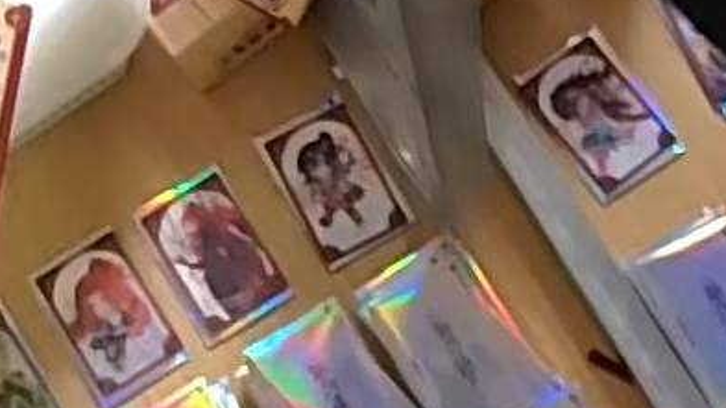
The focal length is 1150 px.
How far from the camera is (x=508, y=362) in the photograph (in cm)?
64.0

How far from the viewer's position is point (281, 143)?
691 millimetres

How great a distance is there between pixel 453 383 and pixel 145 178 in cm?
22.5

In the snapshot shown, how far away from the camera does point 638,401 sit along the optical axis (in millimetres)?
631

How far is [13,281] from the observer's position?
2.270 feet

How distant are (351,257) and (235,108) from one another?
118mm

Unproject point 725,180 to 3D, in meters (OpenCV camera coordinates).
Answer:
(0.208, -0.014, 0.648)

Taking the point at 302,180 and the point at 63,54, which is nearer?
the point at 63,54

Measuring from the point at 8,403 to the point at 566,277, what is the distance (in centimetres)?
33.0

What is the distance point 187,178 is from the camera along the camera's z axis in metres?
0.696

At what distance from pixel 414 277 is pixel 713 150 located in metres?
0.190

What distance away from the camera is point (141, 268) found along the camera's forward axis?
685mm

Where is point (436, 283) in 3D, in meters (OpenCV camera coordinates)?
(0.042, 0.045, 0.645)

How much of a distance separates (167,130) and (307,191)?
3.82 inches

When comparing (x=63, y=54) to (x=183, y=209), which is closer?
(x=63, y=54)

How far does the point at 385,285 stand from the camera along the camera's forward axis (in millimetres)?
646

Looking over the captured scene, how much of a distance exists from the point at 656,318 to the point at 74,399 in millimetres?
337

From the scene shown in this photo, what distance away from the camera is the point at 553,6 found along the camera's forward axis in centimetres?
69.3

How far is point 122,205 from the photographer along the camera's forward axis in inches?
27.48

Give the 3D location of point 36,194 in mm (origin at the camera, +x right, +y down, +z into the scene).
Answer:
(-198, -5, 712)
